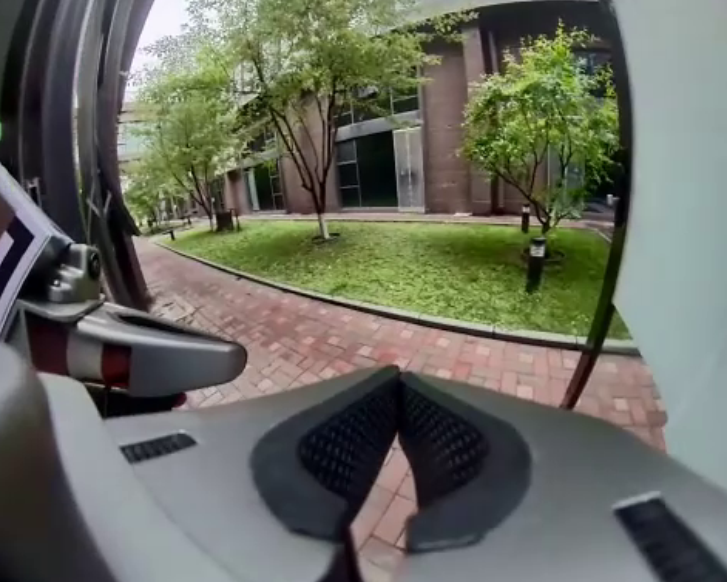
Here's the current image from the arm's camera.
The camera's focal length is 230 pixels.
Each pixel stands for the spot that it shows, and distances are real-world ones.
Tell me the distance between the spot at (451,65) and the spot at (514,204). A rough figure will do.
Answer:
approx. 415 cm
Give me the direct distance from the spot at (414,203) to the spot at (297,236). A rough figure will do.
Answer:
approx. 379 cm
Could you figure out which of the spot at (255,312) and the spot at (297,236) is farther away?
Answer:
the spot at (297,236)
In this picture, how far from the camera is the spot at (414,203)? A rough figure will do.
Answer:
approx. 669 cm
Depth difference? the spot at (514,204) vs. the spot at (477,124). A rough figure will do.
Answer:
approx. 268 cm
How far from the camera would you say the spot at (451,65) is? A rough figure will do.
Answer:
approx. 397 cm
